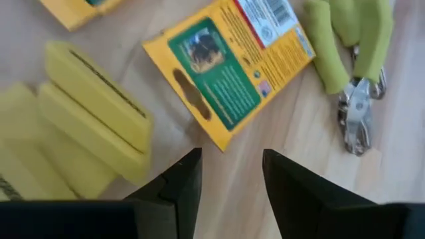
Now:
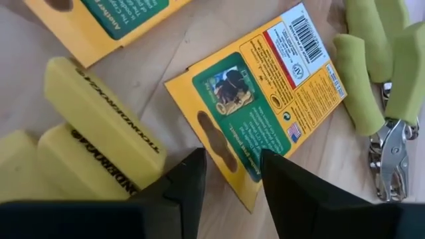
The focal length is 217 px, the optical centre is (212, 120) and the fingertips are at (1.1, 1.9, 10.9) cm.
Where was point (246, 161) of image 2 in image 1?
[220, 112]
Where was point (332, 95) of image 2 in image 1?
[301, 56]
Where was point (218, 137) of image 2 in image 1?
[194, 92]
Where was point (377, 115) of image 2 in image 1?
[343, 74]
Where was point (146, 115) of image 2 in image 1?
[128, 73]
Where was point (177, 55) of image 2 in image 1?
[154, 19]
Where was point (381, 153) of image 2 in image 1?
[347, 109]
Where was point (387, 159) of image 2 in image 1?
[352, 114]
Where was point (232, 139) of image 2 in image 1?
[207, 93]
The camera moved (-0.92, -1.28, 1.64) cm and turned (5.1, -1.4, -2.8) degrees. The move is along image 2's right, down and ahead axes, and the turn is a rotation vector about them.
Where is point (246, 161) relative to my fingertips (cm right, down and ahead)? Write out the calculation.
Match in image 1: (220, 112)
Lens distortion: small
Corrected for the turn = (220, 112) rotated by (-5.1, 1.4, 2.8) degrees = (225, 132)
Parallax in y = 132 - 161 = -29 px
Pixels from centre = 132 - 120 = 12 px
Depth = (focal length · move down - pixels from centre · move ahead) / parallax = (217 · (-1.28) - 12 · 1.64) / (-29) = (-277.76 - 19.68) / (-29) = -297.44 / (-29) = 10.3 cm
Right of the camera = (x - centre x) · depth / focal length = (246 - 212) · 10.3 / 217 = 1.6 cm
Down from the camera = (y - centre y) · depth / focal length = (161 - 120) · 10.3 / 217 = 1.9 cm
From the fingertips = (right, down, depth) - fingertips = (1.6, 1.9, 10.3) - (1.1, 1.9, 10.9) = (0.5, 0.0, -0.6) cm
Between the fingers? yes
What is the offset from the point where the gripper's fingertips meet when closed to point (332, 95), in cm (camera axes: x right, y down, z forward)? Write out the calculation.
Match in image 1: (301, 56)
Lens distortion: small
Corrected for the turn = (301, 56) rotated by (-5.1, 1.4, 2.8) degrees = (308, 80)
Parallax in x = 308 - 332 = -24 px
Pixels from centre = 308 - 212 = 96 px
Depth = (focal length · move right - pixels from centre · move ahead) / parallax = (217 · (-0.92) - 96 · 1.64) / (-24) = (-199.64 - 157.44) / (-24) = -357.08 / (-24) = 14.9 cm
Right of the camera = (x - centre x) · depth / focal length = (332 - 212) · 14.9 / 217 = 8.2 cm
Down from the camera = (y - centre y) · depth / focal length = (95 - 120) · 14.9 / 217 = -1.7 cm
From the fingertips = (right, down, depth) - fingertips = (8.2, -1.7, 14.9) - (1.1, 1.9, 10.9) = (7.1, -3.6, 4.0) cm
Between the fingers? no
